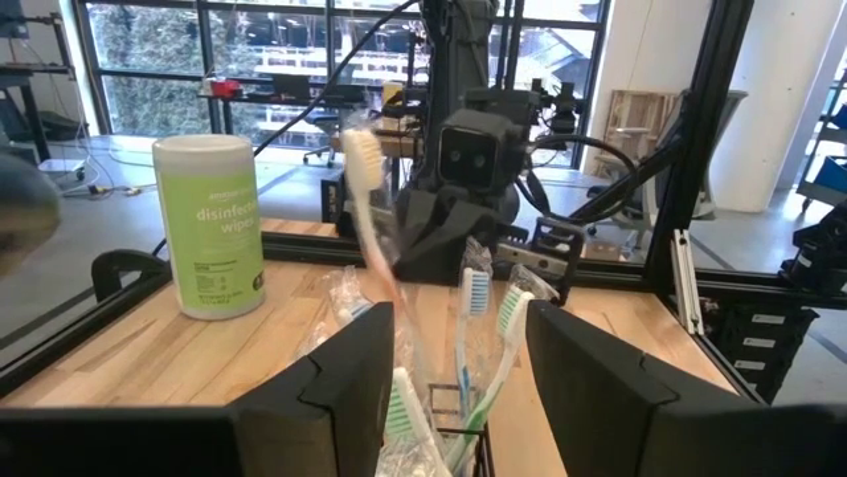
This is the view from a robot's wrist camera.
1. Is the toothbrush located at x=516, y=300 leftward or rightward of the gripper?
Right
2. The toothbrush located at x=516, y=300 — how far ahead of the fingertips along the approach axis in centimetres? A rough figure will do.
11 cm
